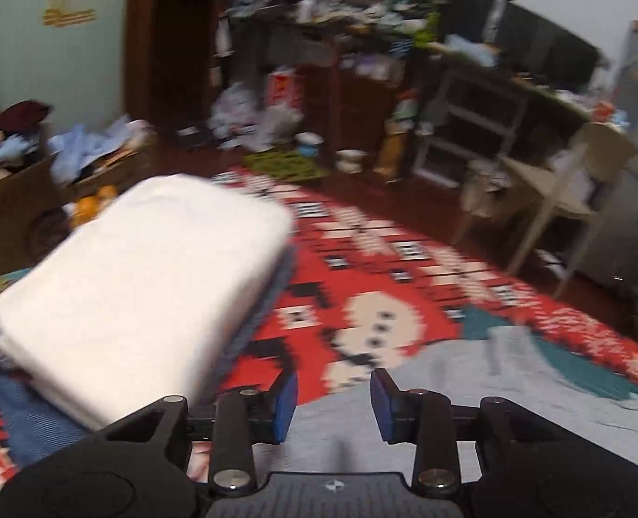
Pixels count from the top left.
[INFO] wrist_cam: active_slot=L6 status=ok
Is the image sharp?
No, it looks somewhat soft and blurry, especially in the background.
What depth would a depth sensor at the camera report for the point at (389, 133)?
164.6 cm
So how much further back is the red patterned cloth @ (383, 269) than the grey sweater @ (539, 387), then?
10.8 cm
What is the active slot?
L6
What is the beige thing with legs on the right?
It is a chair.
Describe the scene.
A black two-fingered gripper is held over a red cloth with snowflake and snowman patterns, with a grey cloth spread on it and a folded white cloth on the left. Behind it is a cluttered room with bags and other items on the floor. A cluttered desk and a beige chair stand to the right.
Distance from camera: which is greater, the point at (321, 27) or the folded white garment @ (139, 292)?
The point at (321, 27)
